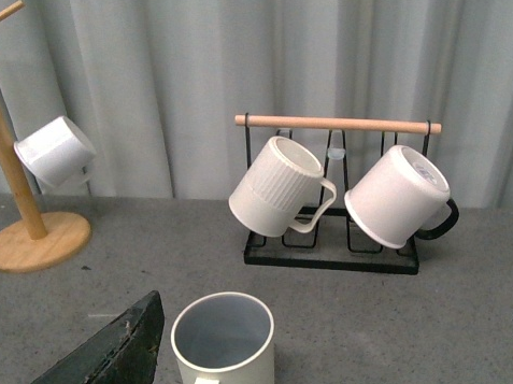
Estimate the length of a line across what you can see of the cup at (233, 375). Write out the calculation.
Actual size: about 7.6 cm
Opposite edges: (181, 375), (273, 375)
Size in pixels = 273 - 181 = 92 px
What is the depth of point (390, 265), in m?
0.54
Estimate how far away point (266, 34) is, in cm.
58.1
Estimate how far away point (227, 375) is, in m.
0.31
